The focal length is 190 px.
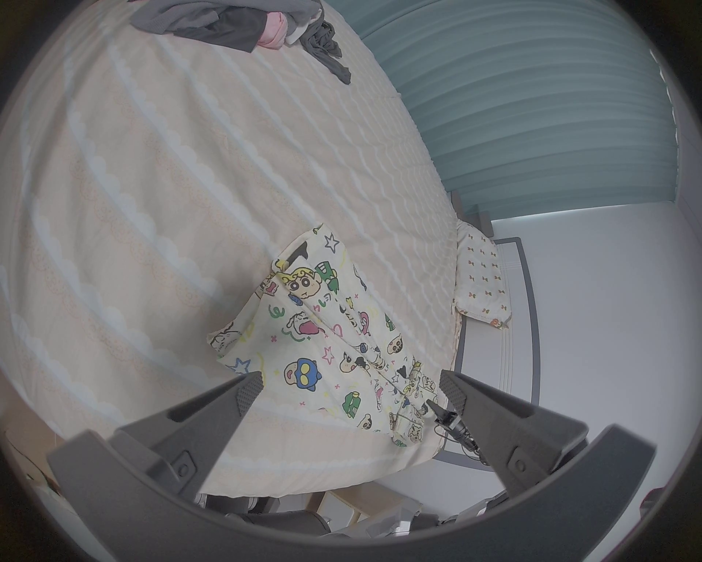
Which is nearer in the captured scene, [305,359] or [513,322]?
[305,359]

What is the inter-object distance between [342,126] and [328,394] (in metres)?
0.49

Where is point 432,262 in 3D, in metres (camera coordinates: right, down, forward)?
(0.299, -0.068, 0.649)

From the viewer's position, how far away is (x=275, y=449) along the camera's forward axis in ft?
0.58

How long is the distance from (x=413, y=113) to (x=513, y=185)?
94.9 cm

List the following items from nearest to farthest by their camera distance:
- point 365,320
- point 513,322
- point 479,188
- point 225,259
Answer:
point 225,259, point 365,320, point 513,322, point 479,188

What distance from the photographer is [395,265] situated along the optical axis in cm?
42.4

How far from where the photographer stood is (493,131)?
33.18 inches

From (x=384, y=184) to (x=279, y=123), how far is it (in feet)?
0.91

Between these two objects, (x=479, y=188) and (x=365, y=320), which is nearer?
(x=365, y=320)

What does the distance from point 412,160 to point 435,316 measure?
23.40 inches

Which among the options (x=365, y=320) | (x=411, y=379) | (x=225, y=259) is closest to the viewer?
(x=225, y=259)

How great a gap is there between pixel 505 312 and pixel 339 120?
1.15 m

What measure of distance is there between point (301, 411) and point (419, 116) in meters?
1.57

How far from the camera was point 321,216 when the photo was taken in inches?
10.63

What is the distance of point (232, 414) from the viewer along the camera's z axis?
0.06 metres

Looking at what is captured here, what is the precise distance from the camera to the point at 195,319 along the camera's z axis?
14.1cm

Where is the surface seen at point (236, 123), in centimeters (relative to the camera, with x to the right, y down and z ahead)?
(-14.1, -19.6, 17.2)

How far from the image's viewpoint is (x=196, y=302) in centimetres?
14.4

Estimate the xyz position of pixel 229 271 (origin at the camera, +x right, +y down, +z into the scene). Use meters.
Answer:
(-0.120, -0.010, 0.170)

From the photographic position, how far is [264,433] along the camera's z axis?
17.1cm

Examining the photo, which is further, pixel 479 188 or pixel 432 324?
pixel 479 188

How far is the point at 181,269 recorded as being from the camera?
0.14 metres
